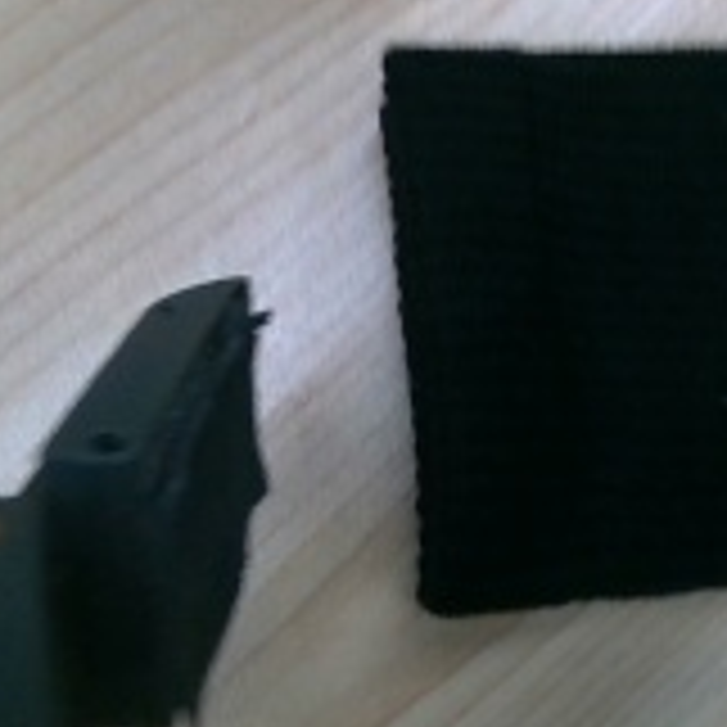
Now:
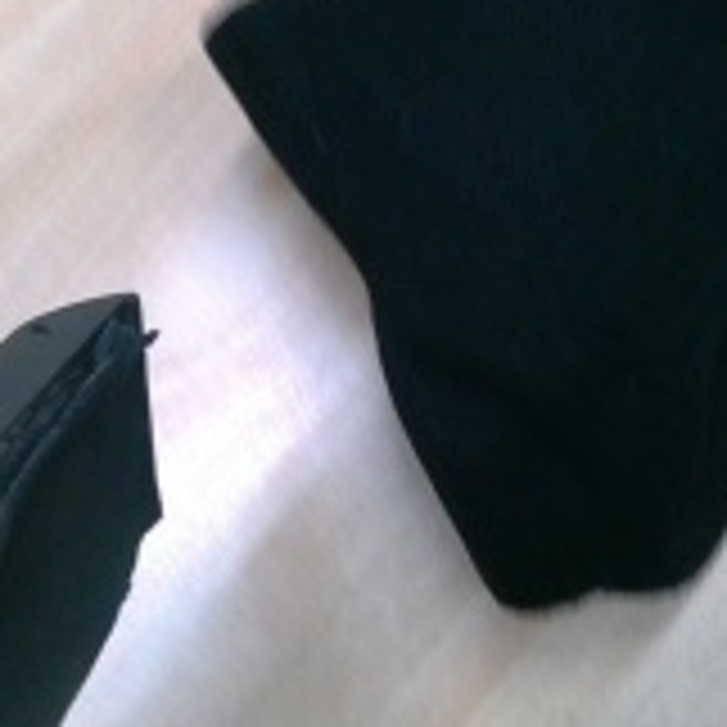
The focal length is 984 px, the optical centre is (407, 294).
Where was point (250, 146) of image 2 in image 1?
out of view
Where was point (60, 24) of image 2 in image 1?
out of view
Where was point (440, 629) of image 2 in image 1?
out of view
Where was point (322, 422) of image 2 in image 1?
out of view
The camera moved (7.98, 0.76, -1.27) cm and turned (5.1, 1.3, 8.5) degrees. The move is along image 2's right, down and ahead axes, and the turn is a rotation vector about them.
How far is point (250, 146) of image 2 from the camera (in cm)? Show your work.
Match in image 1: out of view, so can't triangulate
Depth ≈ 16.4 cm
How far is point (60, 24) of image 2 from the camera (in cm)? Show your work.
Match in image 1: out of view, so can't triangulate
Depth ≈ 17.1 cm
